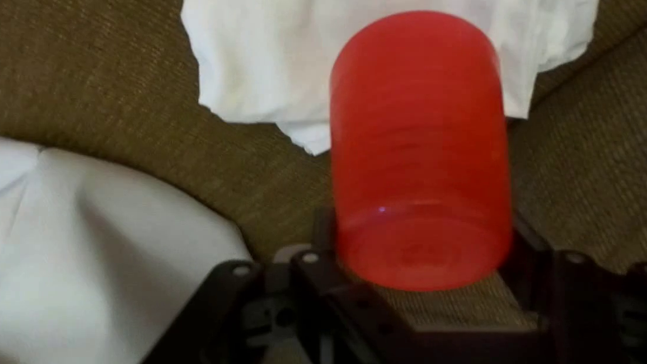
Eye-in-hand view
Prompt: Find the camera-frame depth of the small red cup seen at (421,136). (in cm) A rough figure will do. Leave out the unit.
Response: 13

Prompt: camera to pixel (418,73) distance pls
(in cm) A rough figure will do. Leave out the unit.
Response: 14

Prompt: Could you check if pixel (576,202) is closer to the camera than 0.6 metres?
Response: yes

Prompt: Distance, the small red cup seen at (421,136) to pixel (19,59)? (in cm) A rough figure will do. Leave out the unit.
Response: 26

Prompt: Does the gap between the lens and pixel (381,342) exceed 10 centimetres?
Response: no

